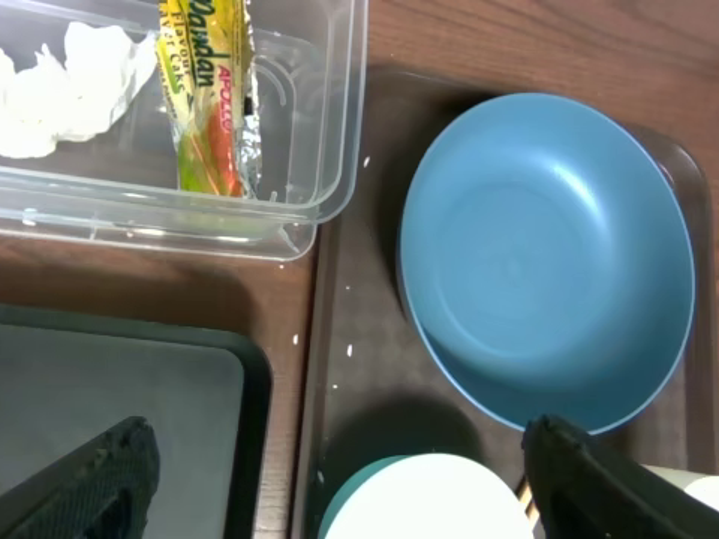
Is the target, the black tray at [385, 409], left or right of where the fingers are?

Right.

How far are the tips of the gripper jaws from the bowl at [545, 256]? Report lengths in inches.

11.1 inches.

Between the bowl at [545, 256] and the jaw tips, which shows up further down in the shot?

The jaw tips.

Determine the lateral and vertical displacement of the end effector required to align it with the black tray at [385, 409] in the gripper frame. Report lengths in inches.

1.1 inches to the right / 5.1 inches down.

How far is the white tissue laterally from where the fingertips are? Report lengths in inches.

5.4 inches to the left.

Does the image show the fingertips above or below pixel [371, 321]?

Below.

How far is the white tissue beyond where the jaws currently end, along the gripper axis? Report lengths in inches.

6.8 inches.

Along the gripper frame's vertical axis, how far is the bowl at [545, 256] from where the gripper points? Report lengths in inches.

2.6 inches down.

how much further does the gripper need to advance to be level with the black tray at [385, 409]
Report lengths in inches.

6.0 inches.

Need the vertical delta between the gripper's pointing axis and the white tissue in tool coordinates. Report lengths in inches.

1.7 inches up.

